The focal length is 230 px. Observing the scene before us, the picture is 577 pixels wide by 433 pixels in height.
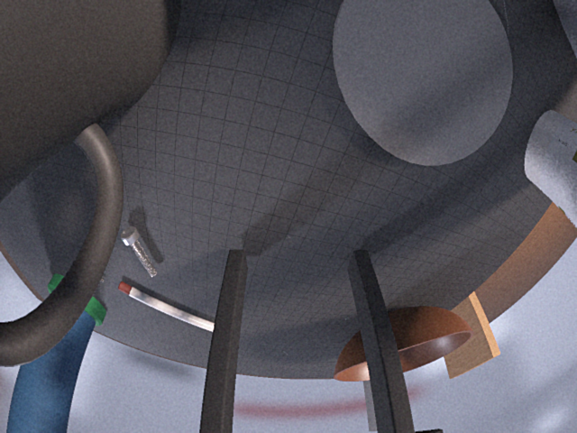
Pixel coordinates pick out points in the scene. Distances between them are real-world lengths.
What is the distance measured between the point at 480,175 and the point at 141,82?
0.526 feet

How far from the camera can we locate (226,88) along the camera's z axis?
7.0 centimetres

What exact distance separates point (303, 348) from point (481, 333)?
1.353 m

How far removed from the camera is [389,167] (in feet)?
0.295

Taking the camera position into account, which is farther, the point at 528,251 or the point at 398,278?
the point at 528,251

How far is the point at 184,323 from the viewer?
194mm

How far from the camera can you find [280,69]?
0.066 m

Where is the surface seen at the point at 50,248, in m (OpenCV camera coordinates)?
(-0.233, 0.031, 0.131)

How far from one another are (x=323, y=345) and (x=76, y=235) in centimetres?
26.4

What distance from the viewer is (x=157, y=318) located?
0.637ft

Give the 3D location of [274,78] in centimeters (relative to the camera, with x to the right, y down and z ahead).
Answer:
(-0.5, -4.8, 6.8)

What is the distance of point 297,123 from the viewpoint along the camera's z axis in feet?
0.259

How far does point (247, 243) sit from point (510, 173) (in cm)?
16.4

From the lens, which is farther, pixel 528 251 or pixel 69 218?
pixel 528 251

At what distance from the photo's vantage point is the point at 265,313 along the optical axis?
0.560ft

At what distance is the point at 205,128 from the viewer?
0.079 meters

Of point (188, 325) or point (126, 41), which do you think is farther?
point (188, 325)
